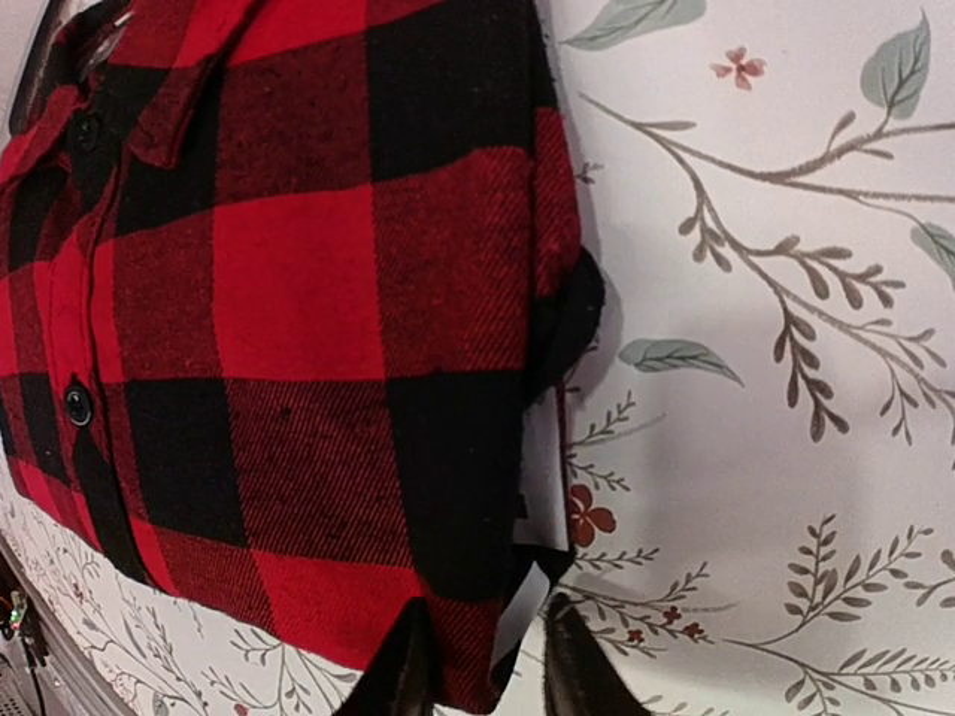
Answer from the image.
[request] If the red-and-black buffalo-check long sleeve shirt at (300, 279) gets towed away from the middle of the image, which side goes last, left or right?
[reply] Right.
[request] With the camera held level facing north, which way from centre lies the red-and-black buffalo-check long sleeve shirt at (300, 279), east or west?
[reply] West.
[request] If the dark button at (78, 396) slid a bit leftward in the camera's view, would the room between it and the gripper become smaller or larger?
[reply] Larger.
